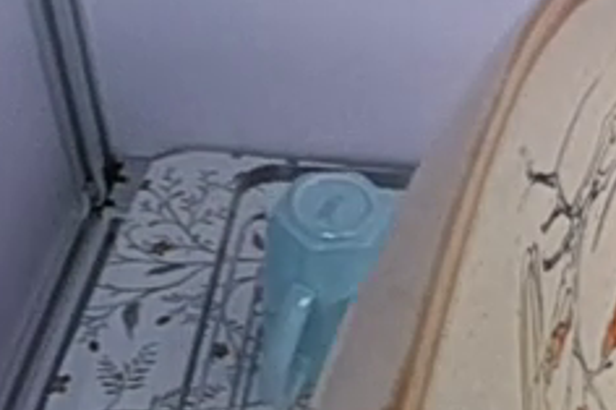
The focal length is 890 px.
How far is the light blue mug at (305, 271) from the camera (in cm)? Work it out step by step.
Physical size ≈ 11.4 cm
Edges: (261, 362), (354, 172)
Size in pixels = √((354 − 261)² + (362 − 172)²) = 212 px
Depth = focal length × physical size ÷ size in pixels = 890 × 11.4 ÷ 212 = 47.9 cm
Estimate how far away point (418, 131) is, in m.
0.67
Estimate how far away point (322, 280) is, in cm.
45.6
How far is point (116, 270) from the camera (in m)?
0.63
